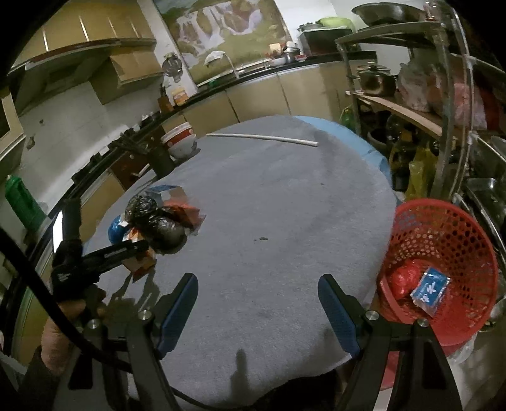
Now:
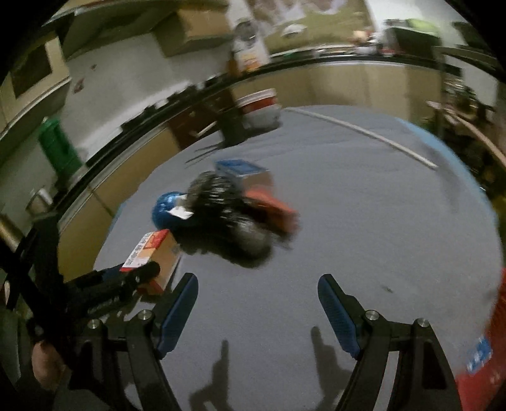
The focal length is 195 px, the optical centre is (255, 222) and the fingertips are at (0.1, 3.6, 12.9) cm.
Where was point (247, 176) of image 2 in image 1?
[164, 192]
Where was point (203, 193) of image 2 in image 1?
[135, 209]
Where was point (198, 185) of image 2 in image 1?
[131, 205]
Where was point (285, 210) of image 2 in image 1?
[187, 207]
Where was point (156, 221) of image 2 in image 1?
[111, 238]
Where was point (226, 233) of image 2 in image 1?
[153, 232]
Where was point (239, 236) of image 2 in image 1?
[160, 230]
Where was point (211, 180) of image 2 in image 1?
[139, 199]
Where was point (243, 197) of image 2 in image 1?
[162, 207]
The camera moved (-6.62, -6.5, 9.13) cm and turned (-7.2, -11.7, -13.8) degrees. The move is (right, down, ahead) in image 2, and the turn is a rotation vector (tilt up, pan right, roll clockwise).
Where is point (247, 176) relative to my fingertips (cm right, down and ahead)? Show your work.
Same point in image 1: (164, 192)
Lens distortion: too large to triangulate
Depth by eye ≈ 25.5 cm
Right of the camera = (x - centre x) * depth / focal length = (247 - 255) * 25.5 / 195 = -1.0 cm
Down from the camera = (y - centre y) * depth / focal length = (176 - 222) * 25.5 / 195 = -6.0 cm
Offset = (right, down, depth) - fingertips = (-1.0, -6.0, 25.5) - (0.1, 3.6, 12.9) = (-1.1, -9.6, 12.6) cm
Between the fingers? no
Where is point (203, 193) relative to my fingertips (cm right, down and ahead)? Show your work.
Same point in image 1: (135, 209)
Lens distortion: too large to triangulate
Depth by eye ≈ 21.0 cm
Right of the camera ≈ -5.9 cm
Down from the camera ≈ -3.2 cm
Offset = (right, down, depth) - fingertips = (-5.9, -3.2, 21.0) - (0.1, 3.6, 12.9) = (-6.0, -6.8, 8.1) cm
Between the fingers? no
